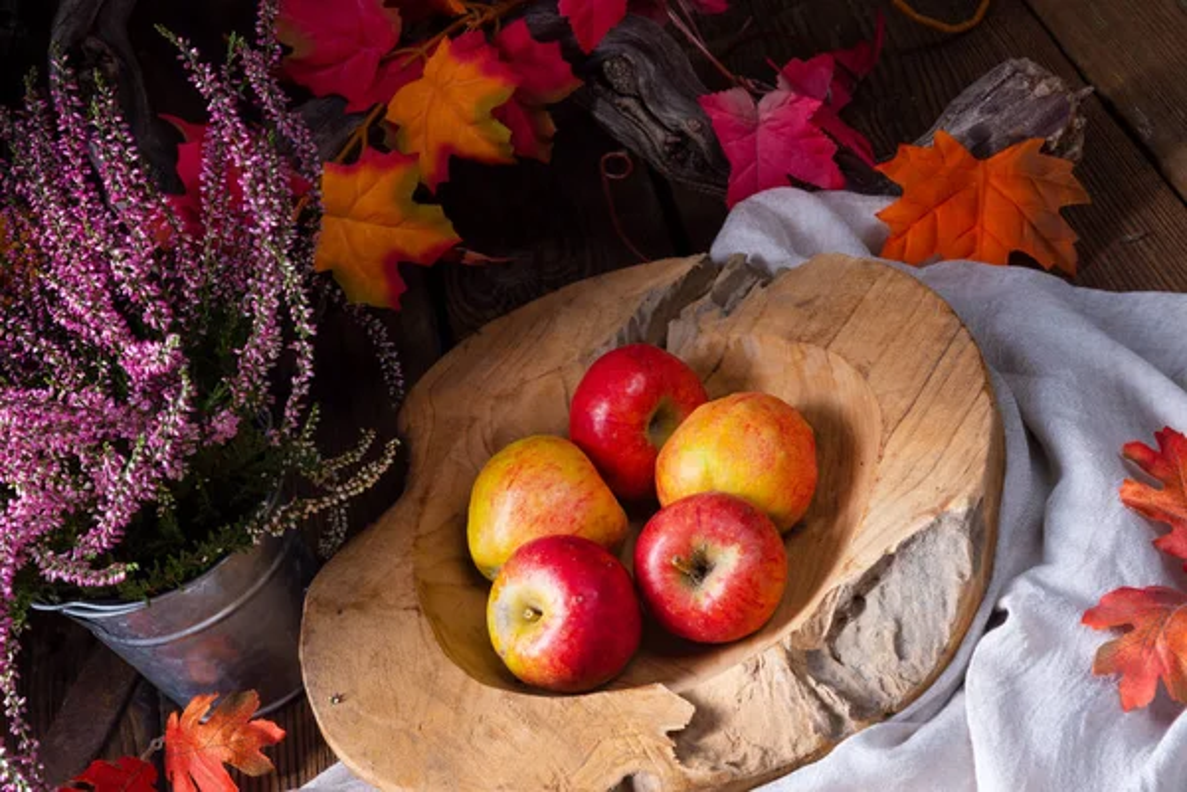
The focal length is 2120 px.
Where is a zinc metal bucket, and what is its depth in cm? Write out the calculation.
Position in the image: (216, 626)
Opposite edges: (36, 608), (301, 610)
Size in the image = √((301 - 36)² + (610 - 608)²) = 265 px
Real size ≈ 12.7 cm
Depth = focal length · real size / size in the image = 2120 · 12.7 / 265 = 101.6 cm
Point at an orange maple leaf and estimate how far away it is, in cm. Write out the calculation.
Position in the image: (982, 204)
Opposite edges: (879, 212), (1087, 202)
Size in the image = √((1087 - 879)² + (212 - 202)²) = 208 px
Real size ≈ 11.0 cm
Depth = focal length · real size / size in the image = 2120 · 11.0 / 208 = 112.1 cm
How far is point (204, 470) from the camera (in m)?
0.987
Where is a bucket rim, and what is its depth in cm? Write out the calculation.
Position in the image: (147, 602)
Opposite edges: (32, 608), (295, 537)
Size in the image = √((295 - 32)² + (608 - 537)²) = 272 px
Real size ≈ 12.5 cm
Depth = focal length · real size / size in the image = 2120 · 12.5 / 272 = 97.4 cm
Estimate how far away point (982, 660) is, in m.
0.917
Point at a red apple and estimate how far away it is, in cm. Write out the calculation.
Position in the image: (564, 614)
Opposite edges: (525, 545), (600, 684)
Size in the image = √((600 - 525)² + (684 - 545)²) = 158 px
Real size ≈ 7.1 cm
Depth = focal length · real size / size in the image = 2120 · 7.1 / 158 = 95.3 cm
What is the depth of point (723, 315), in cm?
107.6
